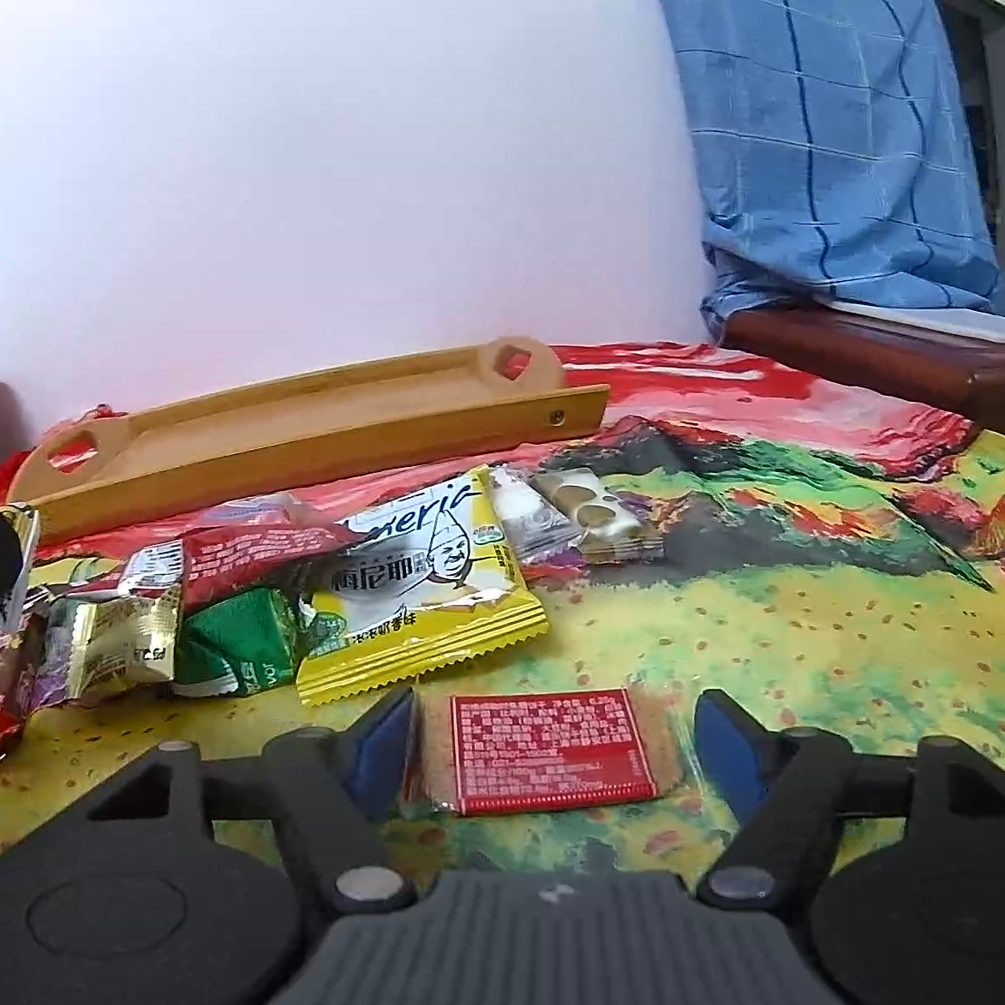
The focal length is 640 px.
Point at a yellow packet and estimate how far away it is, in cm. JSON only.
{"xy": [430, 593], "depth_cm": 18.6}
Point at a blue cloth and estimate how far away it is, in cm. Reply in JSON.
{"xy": [840, 183], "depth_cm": 67.9}
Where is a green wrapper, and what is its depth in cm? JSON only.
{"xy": [240, 648], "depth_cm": 17.3}
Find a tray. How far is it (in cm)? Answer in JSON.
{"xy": [188, 477], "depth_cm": 28.7}
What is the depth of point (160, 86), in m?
0.502
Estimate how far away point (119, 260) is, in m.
0.582
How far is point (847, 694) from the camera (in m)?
0.168
